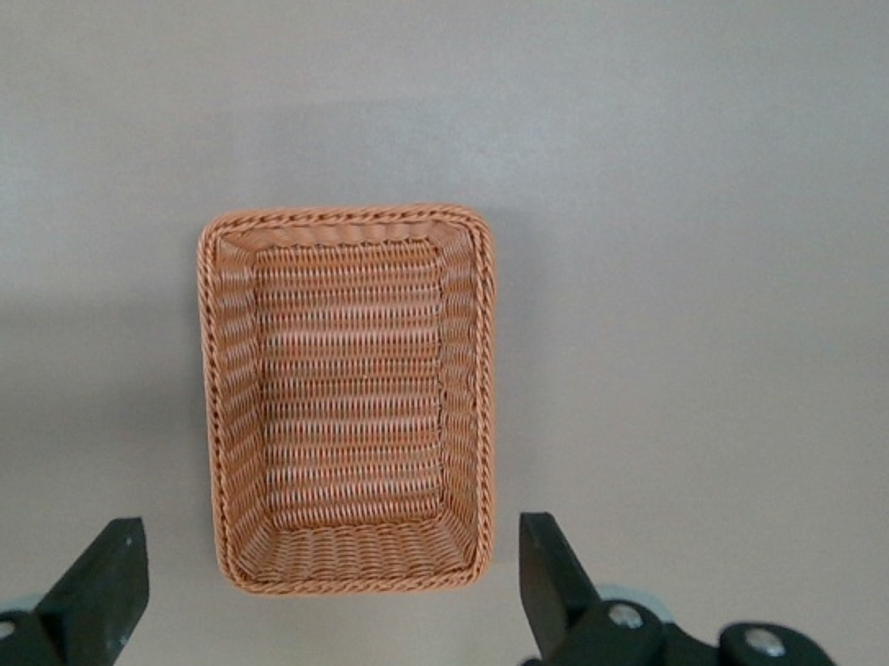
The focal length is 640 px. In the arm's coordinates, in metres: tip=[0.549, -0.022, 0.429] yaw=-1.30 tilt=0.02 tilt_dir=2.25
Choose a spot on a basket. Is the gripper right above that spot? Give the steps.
Basket: at (347, 316)
Where the gripper would land: (368, 304)
Offset right in the picture ≈ -0.019 m
Offset up in the picture ≈ -0.010 m
Picture right, in the arm's axes = (cos(yaw), sin(yaw)) = (cos(-1.30), sin(-1.30)) = (0.267, -0.964)
Picture up, in the arm's axes = (-sin(yaw), cos(yaw)) = (0.964, 0.267)
Move = offset right × picture right + offset up × picture up = -0.019 × (0.267, -0.964) + (-0.010) × (0.964, 0.267) = (-0.015, 0.016) m
Target = tip + move = (0.549, -0.022) + (-0.015, 0.016) = (0.534, -0.006) m
Distance to move = √((-0.015)² + 0.016²) = 0.022 m
Lined up (within 0.02 m)? 0.022 ≥ 0.02, so no
